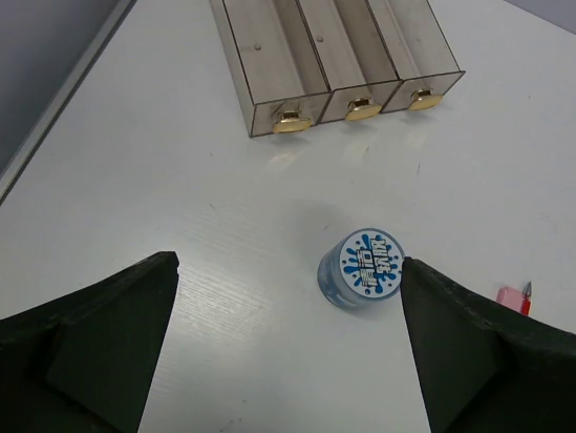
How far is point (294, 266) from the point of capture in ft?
1.343

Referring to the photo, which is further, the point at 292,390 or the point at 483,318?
the point at 292,390

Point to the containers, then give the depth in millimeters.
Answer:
[329,37], 498 millimeters

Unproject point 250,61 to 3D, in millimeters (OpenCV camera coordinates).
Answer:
(-42, -175, 468)

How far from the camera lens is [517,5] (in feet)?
1.888

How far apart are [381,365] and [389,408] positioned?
0.129ft

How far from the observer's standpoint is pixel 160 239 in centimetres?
39.5

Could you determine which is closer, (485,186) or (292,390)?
(292,390)

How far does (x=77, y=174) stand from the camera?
0.400m

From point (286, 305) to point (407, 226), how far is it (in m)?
0.157

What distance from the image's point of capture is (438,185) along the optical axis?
0.465 m

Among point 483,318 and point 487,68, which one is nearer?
point 483,318

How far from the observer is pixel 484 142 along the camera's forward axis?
0.494 metres

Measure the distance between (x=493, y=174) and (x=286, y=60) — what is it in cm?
27.9

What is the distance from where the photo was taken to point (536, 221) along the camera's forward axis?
1.552 ft

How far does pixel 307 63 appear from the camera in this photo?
440mm

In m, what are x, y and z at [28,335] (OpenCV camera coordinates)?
(-0.046, 0.021, 0.075)

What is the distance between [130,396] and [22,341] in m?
0.050
